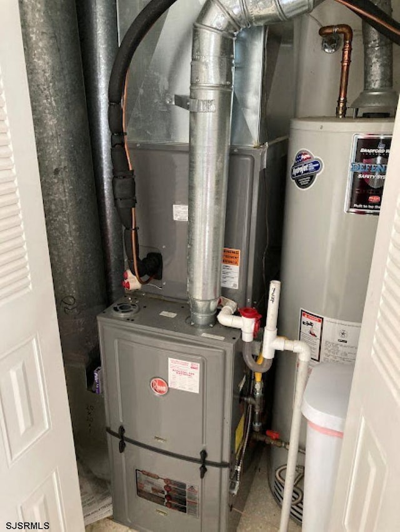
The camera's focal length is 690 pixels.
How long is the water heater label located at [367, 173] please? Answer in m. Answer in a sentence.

That's around 0.22 meters.

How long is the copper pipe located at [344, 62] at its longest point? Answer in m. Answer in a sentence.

It's 0.28 meters long.

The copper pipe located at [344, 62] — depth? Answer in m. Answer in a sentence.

It's 2.08 meters away.

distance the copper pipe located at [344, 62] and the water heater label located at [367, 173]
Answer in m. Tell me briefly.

Roughly 0.40 meters.

